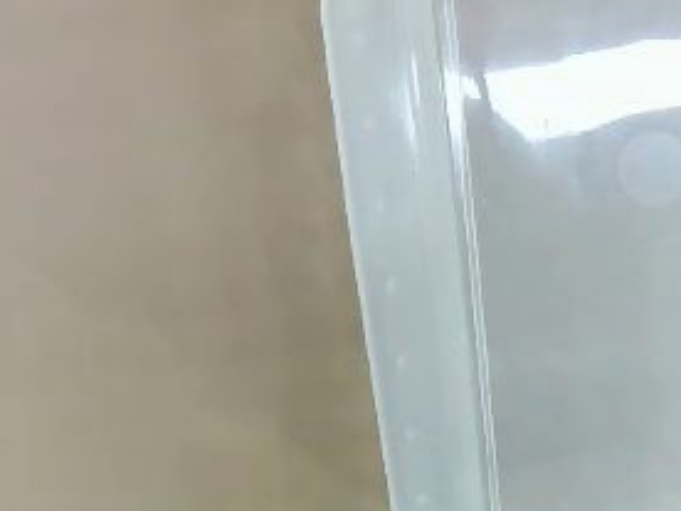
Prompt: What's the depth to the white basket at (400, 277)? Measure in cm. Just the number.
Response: 10.4

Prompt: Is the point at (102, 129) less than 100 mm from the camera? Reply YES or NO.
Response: NO.

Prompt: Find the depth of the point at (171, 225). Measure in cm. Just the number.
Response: 18.1

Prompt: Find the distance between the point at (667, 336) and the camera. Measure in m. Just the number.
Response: 0.184

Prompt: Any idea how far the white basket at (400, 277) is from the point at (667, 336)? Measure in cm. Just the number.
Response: 10.3

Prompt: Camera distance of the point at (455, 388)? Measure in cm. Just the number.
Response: 10.8

